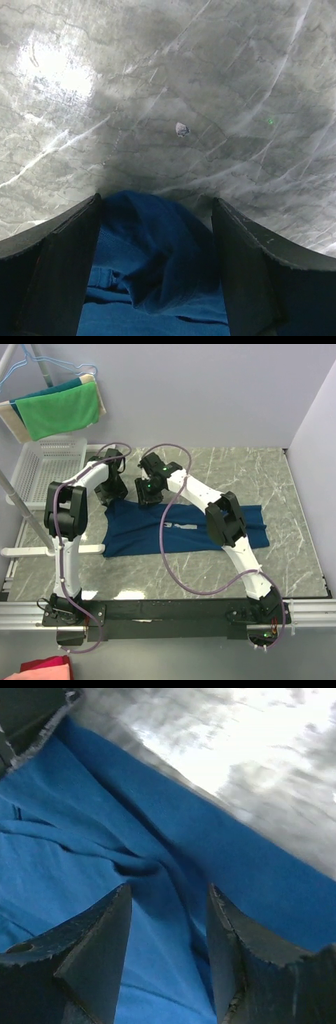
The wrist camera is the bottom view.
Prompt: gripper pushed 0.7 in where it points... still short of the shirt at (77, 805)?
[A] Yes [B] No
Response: A

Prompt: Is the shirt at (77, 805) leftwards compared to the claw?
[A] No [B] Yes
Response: B

